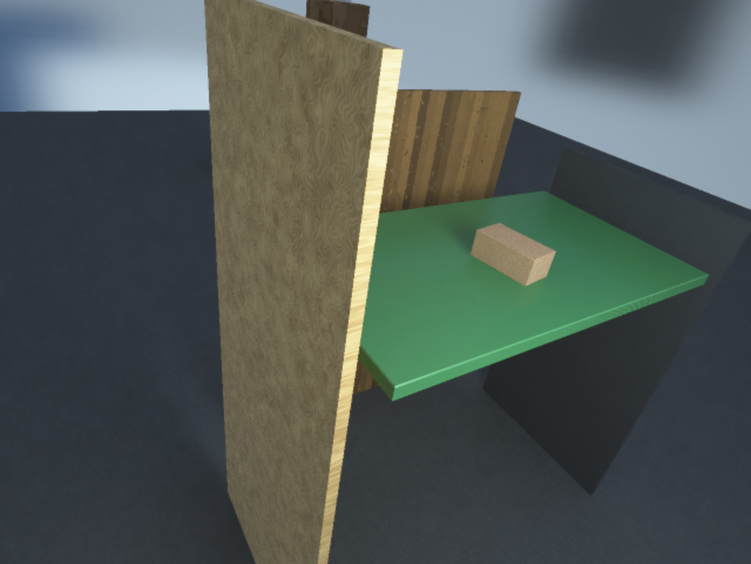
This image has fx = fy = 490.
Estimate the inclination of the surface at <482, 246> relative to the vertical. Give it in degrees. 0°
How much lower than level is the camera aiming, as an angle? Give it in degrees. 32°
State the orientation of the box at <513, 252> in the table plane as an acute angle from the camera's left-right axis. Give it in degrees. 49°
